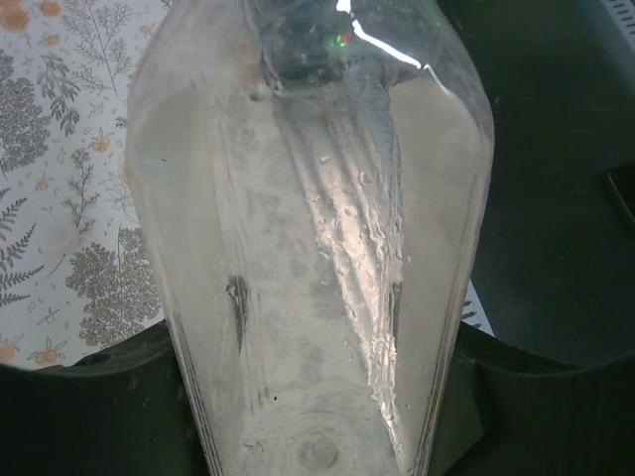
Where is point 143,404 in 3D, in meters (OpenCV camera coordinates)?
(-0.029, 0.028, 0.066)

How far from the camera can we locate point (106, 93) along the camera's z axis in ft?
1.35

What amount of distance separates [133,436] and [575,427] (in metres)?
0.06

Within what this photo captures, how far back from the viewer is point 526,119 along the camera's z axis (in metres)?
0.45

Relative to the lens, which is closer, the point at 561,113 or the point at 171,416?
the point at 171,416

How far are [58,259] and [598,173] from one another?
1.879 feet

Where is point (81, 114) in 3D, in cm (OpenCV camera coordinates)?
(-24.2, -13.0, 40.1)

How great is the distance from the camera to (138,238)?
369 millimetres

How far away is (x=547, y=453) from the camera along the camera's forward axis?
51mm

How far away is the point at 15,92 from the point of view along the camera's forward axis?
0.40 m

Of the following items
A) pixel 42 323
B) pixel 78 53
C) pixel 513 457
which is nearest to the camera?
pixel 513 457

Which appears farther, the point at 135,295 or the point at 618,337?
the point at 618,337

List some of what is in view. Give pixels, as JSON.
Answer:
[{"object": "clear bottle", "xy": [317, 249]}]

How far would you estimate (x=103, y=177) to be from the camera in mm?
383

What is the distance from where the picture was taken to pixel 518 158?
17.03 inches

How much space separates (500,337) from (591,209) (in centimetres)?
18.5

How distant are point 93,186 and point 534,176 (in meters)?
0.46

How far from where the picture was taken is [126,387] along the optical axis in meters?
0.06
